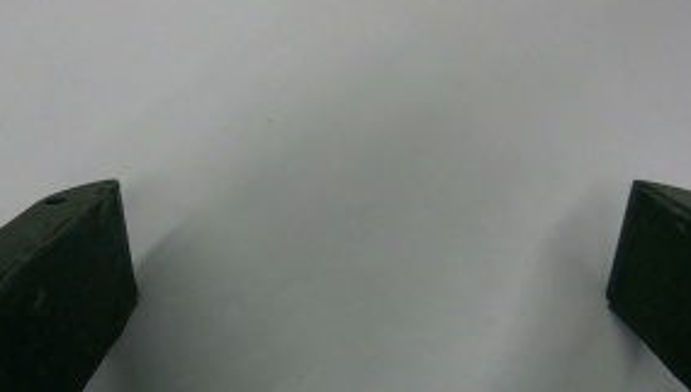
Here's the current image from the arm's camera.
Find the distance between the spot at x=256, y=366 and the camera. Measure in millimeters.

92 mm

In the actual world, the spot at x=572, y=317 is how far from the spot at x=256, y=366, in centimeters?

6 cm

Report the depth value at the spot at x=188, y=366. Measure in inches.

4 in

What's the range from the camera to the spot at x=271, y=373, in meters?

0.09 m

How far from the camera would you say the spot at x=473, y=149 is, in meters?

0.11 m

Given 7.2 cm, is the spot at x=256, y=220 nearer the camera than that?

no

